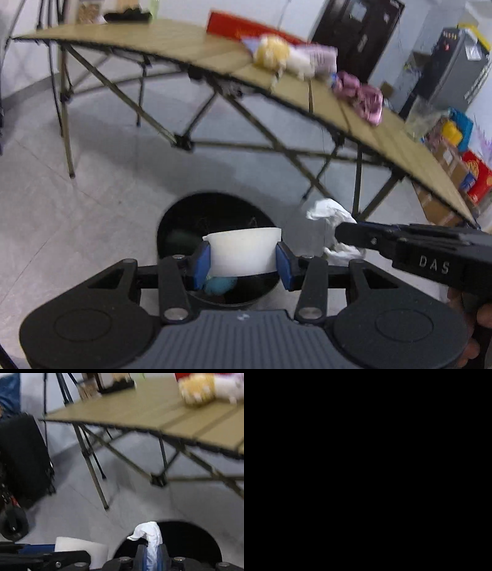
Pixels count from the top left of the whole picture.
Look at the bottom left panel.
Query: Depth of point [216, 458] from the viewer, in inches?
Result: Looks like 42.2 in.
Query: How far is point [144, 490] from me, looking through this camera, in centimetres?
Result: Point [144, 490] sits about 100.9 cm away.
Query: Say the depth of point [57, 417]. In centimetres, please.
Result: That's 68.3 cm.
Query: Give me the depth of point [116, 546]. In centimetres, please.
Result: About 76.0 cm.
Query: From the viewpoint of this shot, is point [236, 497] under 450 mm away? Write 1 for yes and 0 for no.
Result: 0
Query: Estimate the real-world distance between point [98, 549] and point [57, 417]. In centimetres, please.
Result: Around 59.7 cm, point to point.
